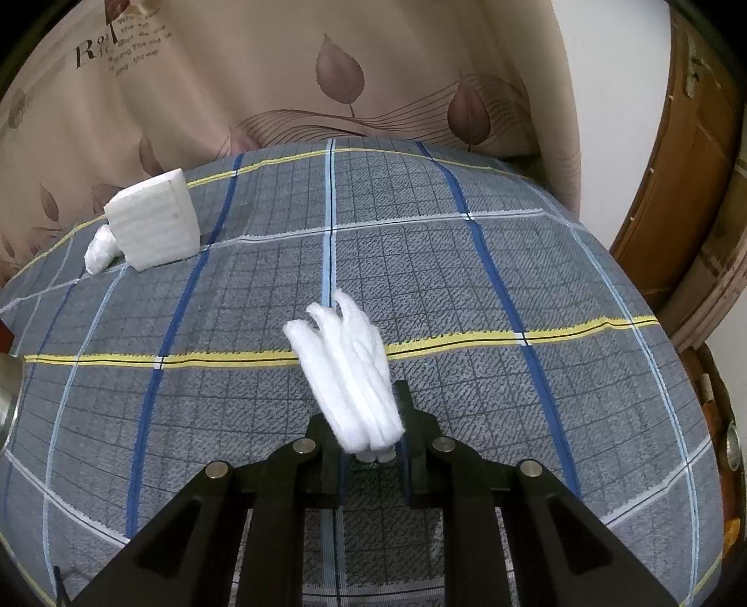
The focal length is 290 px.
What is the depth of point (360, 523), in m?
0.089
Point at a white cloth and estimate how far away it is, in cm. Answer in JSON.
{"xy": [343, 357], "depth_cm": 9.4}
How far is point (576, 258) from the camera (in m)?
0.170
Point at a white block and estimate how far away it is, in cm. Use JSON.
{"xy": [151, 215], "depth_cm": 15.7}
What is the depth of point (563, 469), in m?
0.093
